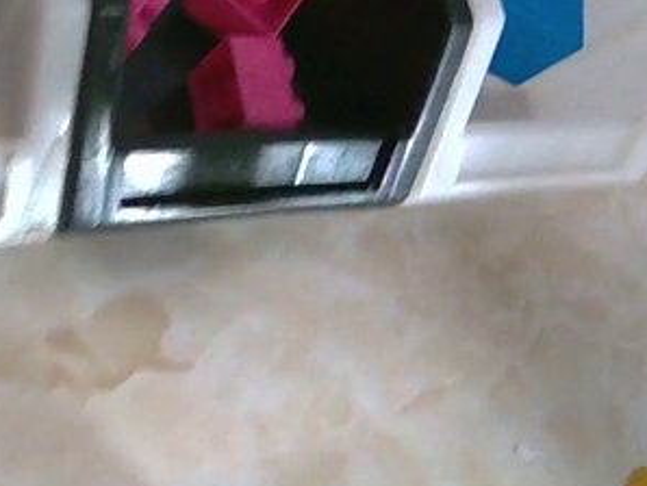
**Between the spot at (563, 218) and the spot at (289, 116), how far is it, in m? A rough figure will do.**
around 0.16 meters

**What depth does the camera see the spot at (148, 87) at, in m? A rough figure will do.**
around 0.28 meters

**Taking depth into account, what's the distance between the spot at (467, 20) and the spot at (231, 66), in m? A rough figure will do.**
around 0.07 meters

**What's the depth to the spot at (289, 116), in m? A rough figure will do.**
around 0.27 meters

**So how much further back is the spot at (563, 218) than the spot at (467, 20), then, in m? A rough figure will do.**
around 0.12 meters

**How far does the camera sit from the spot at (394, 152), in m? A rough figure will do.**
around 0.27 meters

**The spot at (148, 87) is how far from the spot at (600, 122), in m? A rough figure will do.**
around 0.17 meters

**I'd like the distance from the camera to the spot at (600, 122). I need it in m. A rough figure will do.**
around 0.33 meters

